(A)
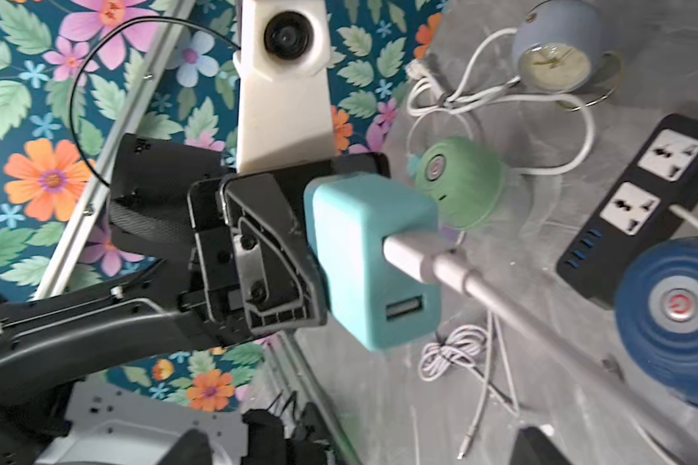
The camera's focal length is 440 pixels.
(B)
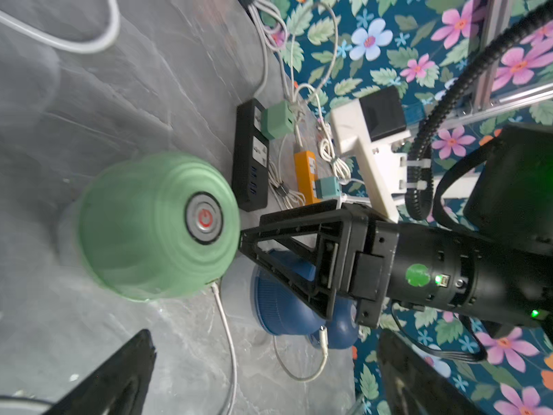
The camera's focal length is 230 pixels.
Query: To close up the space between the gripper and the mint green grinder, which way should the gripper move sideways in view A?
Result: right
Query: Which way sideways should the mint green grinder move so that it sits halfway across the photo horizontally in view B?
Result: right
